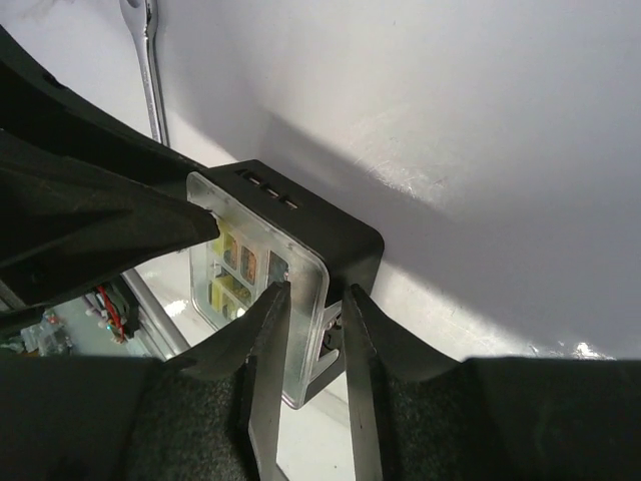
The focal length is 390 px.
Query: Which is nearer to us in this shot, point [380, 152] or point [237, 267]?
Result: point [380, 152]
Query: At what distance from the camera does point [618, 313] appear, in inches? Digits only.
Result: 4.2
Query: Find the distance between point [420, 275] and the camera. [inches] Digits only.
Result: 5.9
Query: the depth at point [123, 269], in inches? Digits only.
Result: 6.3
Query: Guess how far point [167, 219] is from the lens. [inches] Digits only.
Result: 6.1
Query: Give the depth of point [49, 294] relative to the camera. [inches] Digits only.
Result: 5.9
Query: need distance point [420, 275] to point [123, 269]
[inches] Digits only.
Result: 4.7
